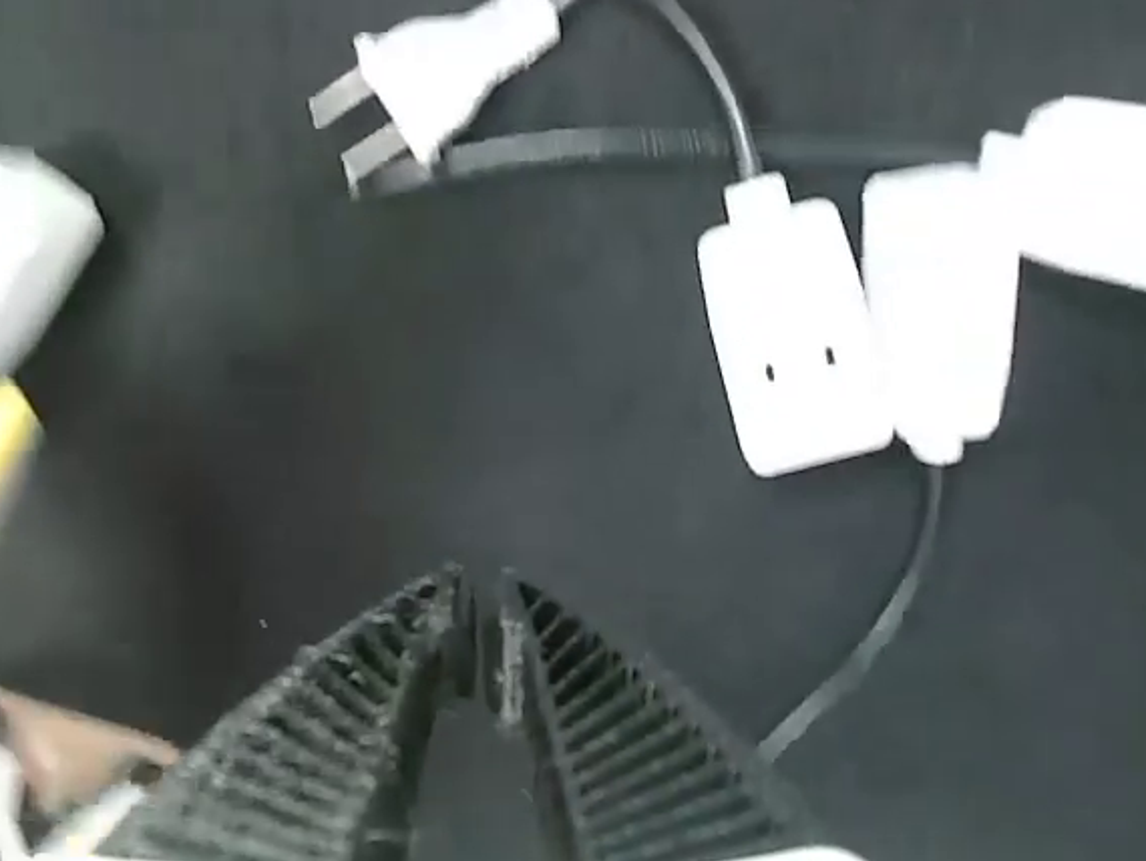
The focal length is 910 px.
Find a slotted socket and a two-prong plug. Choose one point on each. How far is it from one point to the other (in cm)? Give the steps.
Slotted socket: at (791, 353), depth ≈ 18.2 cm
Two-prong plug: at (439, 71), depth ≈ 18.2 cm
Gap in the image plane ≈ 9.0 cm
Depth gap = 18.2 − 18.2 = 0.0 cm
Total distance = √(gap in the image plane² + depth gap²) = √(9.0² + 0.0²) = 9.0 cm
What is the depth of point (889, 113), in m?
0.186
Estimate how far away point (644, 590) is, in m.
0.225
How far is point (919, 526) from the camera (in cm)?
21.3
